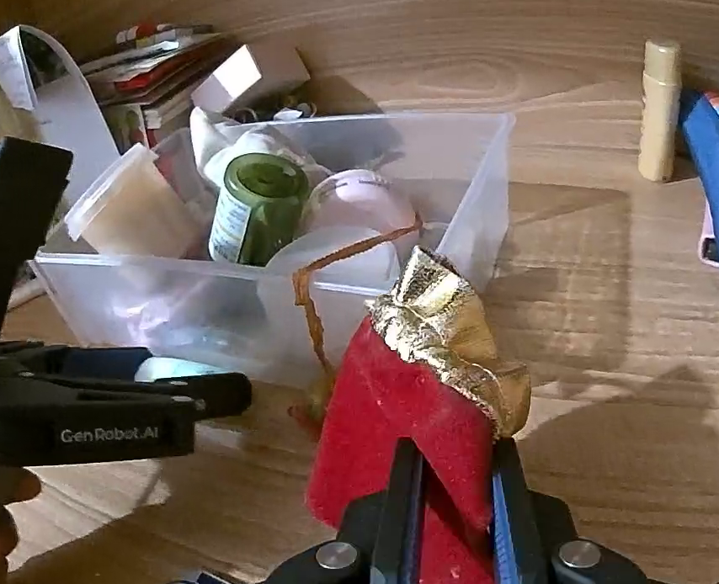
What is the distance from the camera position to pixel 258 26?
412 millimetres

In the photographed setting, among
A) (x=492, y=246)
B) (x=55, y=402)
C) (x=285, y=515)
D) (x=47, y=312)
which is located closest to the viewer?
(x=55, y=402)

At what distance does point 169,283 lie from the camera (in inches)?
8.85

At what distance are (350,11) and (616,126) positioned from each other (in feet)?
0.758

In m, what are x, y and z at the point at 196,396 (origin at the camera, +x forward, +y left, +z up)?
(0.200, 0.067, -0.041)

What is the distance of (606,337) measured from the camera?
0.730 feet

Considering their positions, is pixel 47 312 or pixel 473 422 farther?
pixel 47 312

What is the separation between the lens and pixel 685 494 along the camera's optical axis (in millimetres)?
153

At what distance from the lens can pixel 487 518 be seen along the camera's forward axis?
3.61 inches

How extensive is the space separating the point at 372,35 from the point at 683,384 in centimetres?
34.2

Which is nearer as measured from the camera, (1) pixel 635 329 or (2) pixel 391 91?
(1) pixel 635 329

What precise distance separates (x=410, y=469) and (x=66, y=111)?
0.425 metres

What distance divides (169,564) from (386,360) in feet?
0.462

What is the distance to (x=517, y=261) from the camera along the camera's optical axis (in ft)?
0.933

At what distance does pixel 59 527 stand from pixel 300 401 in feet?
0.466

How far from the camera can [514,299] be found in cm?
25.9

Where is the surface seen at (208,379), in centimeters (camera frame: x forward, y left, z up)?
(21.1, 6.4, -3.5)

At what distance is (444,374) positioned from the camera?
0.111 meters

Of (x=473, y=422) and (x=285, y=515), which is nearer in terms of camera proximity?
(x=473, y=422)

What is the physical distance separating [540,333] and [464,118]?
0.425ft

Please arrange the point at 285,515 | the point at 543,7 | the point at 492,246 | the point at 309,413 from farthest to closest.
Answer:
the point at 543,7 > the point at 492,246 > the point at 309,413 > the point at 285,515

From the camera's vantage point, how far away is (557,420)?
0.195 meters

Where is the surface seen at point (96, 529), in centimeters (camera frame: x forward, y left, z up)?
(20.2, 12.7, -10.5)
